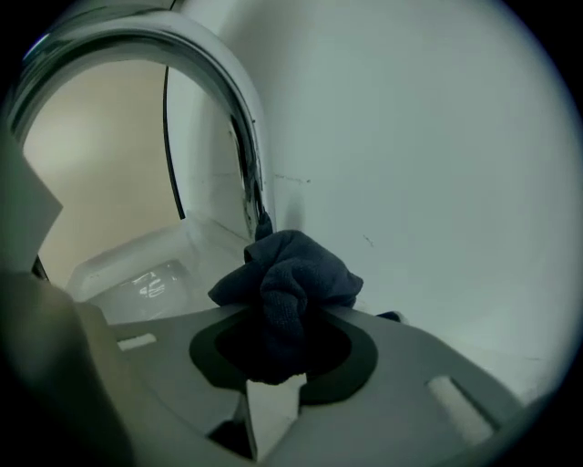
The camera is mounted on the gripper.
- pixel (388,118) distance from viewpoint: 8.3 centimeters.
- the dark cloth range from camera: 8.3 centimeters.
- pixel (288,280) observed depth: 8.2 centimeters.
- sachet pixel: No sachet in view.
